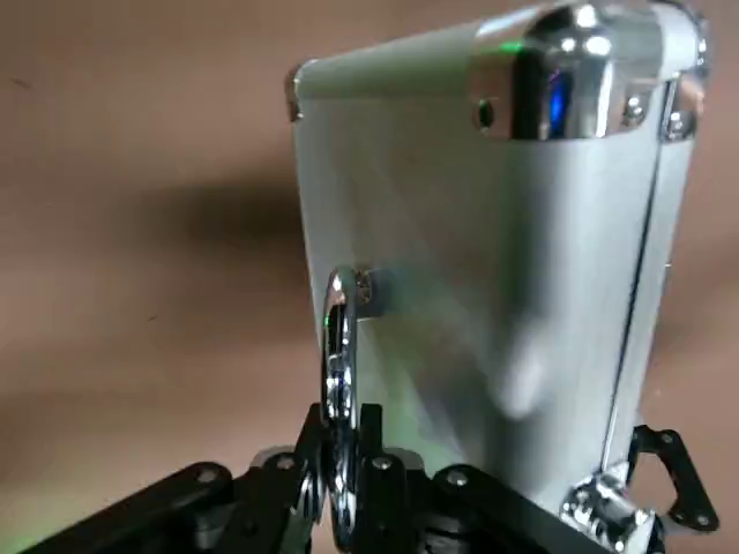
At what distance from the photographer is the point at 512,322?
9.2cm

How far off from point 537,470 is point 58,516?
1.941ft

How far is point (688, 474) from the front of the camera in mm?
270

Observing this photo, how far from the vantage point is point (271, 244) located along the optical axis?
0.37m

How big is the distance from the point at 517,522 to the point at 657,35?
0.301ft

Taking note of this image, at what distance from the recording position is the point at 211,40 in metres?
0.32

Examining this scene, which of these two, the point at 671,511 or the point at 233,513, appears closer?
the point at 233,513

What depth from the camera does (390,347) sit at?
153mm

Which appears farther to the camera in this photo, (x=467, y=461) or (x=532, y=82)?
(x=467, y=461)

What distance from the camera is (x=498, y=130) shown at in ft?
0.27

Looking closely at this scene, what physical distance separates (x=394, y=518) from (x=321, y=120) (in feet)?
0.42

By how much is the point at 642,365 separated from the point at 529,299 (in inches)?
1.78

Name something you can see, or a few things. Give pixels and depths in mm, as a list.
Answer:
- lid [434, 253]: 112 mm

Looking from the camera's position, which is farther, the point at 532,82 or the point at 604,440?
the point at 604,440

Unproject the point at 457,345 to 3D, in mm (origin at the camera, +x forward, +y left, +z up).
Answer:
(112, -21, -15)

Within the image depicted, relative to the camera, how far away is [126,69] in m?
0.32

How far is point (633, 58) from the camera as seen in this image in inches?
2.86

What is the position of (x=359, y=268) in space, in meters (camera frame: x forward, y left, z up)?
(0.154, 0.004, 0.005)
